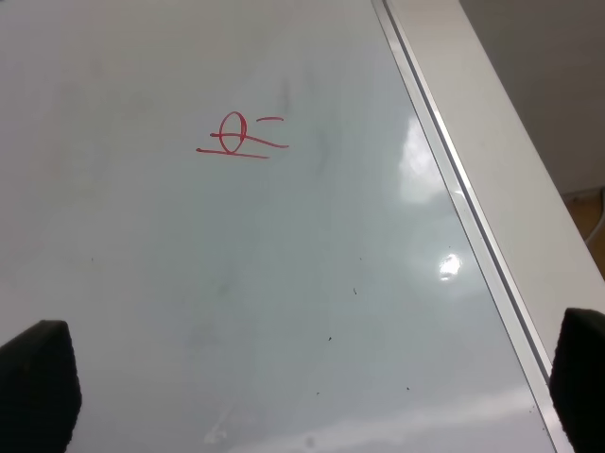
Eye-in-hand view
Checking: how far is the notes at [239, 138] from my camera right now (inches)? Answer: 19.1
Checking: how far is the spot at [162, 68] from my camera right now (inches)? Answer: 21.5
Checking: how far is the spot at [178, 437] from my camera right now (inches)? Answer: 13.4
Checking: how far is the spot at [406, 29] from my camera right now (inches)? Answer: 21.9
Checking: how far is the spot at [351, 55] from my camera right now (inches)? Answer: 21.3
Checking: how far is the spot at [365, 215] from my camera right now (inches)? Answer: 16.9
